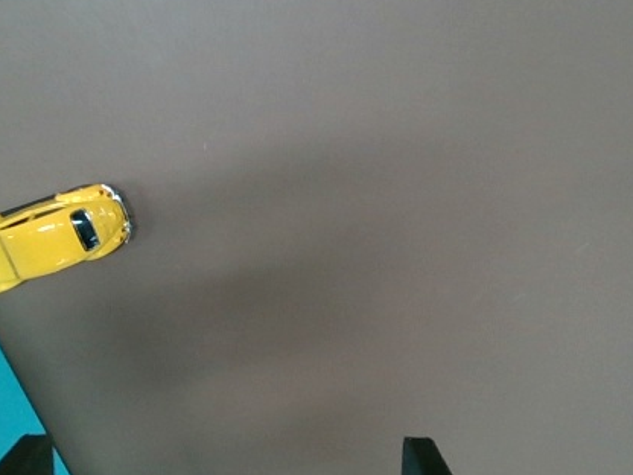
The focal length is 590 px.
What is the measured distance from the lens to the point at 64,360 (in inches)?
15.89

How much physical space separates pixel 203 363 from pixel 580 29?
343mm

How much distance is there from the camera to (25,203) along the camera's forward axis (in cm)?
36.9

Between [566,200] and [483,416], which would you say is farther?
[483,416]

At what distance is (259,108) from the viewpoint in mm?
378

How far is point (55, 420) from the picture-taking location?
16.35 inches

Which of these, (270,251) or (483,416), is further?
(483,416)

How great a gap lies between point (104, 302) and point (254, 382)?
4.88 inches

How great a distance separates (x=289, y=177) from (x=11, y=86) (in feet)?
0.604

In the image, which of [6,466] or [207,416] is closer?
[6,466]

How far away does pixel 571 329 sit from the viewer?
46.8 cm

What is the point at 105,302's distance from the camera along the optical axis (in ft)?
1.302

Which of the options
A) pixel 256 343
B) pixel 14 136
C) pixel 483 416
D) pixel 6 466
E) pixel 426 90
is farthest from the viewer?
pixel 483 416

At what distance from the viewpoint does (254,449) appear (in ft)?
1.478

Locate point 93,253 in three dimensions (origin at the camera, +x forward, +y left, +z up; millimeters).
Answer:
(363, 141, -10)

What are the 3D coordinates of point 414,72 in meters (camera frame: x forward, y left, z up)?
(0.389, -0.063, 0.108)

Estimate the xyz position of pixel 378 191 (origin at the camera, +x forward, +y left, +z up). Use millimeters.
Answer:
(408, -41, 32)

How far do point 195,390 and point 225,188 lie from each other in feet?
0.501

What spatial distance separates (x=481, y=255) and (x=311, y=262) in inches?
4.89

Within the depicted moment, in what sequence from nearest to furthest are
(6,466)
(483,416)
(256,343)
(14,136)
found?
(6,466)
(14,136)
(256,343)
(483,416)

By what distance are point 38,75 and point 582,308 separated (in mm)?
418

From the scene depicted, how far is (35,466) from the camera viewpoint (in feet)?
0.441

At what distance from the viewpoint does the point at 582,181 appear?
1.420ft
